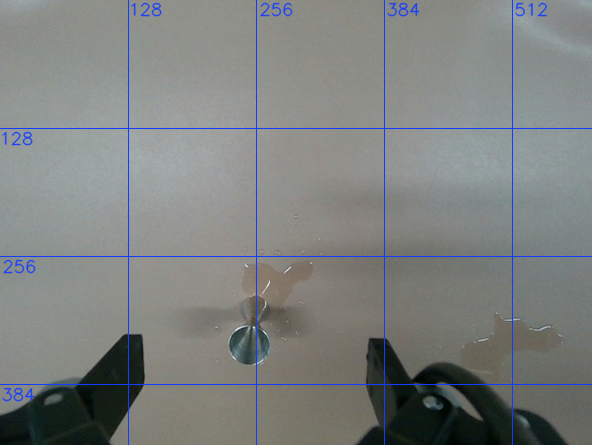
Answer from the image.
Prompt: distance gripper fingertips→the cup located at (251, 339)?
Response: The cup located at (251, 339) lies roughly 29.4 cm from the fingertips.

